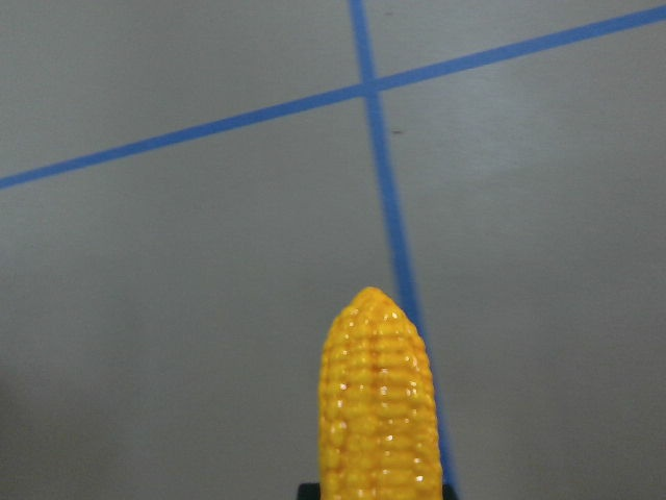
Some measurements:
### The spot at (346, 261) is how far from the camera (cm)?
It's roughly 26.8 cm from the lens.

### Is the spot at (564, 316) at less than 18 cm from the camera? Return a boolean.
False

### Tell me which of the spot at (185, 365) and the spot at (7, 59) is more distant from the lens.
The spot at (7, 59), by depth.

### For my depth test, please say which of the spot at (240, 155) and the spot at (617, 345) is the farther object.
The spot at (240, 155) lies farther out.

### From the spot at (346, 261), how far is the spot at (7, 59) (cm)?
approx 36.5 cm

